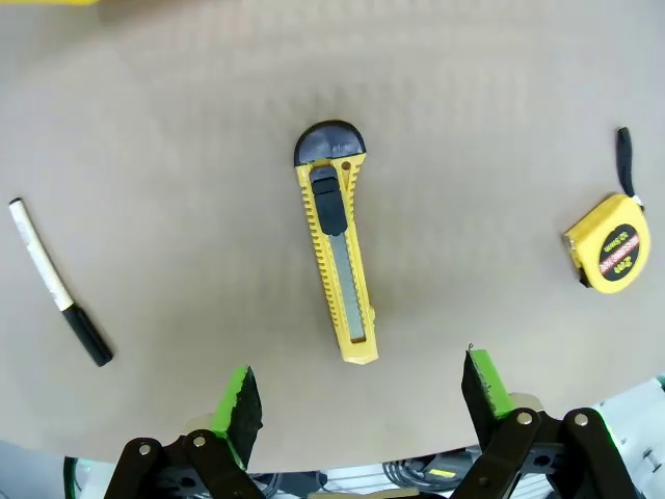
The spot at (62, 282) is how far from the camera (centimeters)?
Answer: 22.1
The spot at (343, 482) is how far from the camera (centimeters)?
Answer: 49.4
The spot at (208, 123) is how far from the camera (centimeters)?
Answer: 19.0
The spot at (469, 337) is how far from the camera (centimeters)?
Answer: 23.5
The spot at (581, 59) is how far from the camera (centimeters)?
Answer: 17.3
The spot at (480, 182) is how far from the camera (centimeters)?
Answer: 20.1
